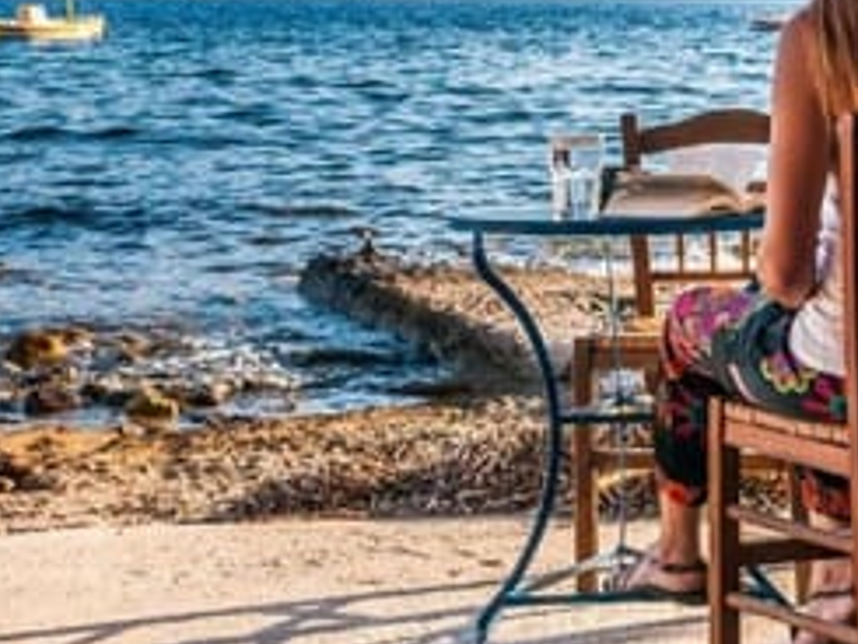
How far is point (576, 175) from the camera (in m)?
3.764
